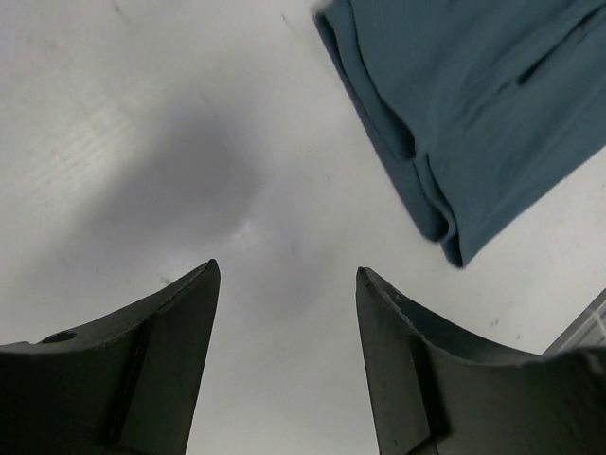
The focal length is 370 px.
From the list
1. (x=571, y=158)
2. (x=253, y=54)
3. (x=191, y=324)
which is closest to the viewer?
(x=191, y=324)

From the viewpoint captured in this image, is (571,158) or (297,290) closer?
(297,290)

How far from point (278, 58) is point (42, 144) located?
132mm

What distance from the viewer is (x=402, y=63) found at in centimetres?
22.5

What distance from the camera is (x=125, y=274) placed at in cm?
21.0

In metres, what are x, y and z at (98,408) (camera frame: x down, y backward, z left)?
(0.031, -0.065, 0.036)

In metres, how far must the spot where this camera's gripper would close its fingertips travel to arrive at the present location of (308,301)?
0.114

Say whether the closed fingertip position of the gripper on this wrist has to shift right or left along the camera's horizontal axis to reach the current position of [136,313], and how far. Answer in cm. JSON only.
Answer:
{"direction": "left", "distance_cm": 3.5}

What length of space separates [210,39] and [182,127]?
0.161 feet

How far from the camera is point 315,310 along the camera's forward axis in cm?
26.2

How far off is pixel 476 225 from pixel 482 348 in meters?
0.236

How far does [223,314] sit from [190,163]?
9.7cm

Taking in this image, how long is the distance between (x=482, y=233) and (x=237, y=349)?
204 mm

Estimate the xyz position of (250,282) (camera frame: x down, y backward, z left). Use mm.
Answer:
(34, -239, 33)

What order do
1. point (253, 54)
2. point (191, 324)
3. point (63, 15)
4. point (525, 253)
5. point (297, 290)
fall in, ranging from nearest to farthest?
1. point (191, 324)
2. point (63, 15)
3. point (253, 54)
4. point (297, 290)
5. point (525, 253)

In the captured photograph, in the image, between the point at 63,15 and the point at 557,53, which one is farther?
the point at 557,53

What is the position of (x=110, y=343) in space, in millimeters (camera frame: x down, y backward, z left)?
(22, -70, 37)

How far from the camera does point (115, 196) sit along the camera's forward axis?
7.83 inches

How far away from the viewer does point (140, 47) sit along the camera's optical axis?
18.6 centimetres

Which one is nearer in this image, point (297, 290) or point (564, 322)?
point (297, 290)

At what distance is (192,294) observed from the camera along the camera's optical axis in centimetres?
11.6

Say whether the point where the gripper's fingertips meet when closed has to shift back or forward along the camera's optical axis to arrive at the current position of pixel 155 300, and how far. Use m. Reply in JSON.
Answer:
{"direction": "back", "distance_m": 0.047}

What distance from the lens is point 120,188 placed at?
19.9 centimetres

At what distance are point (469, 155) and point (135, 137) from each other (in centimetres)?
21.8

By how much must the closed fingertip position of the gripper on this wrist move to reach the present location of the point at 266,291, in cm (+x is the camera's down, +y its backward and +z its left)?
(2.3, -9.6, 1.7)

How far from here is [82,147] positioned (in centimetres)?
18.8

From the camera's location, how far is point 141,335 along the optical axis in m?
0.081
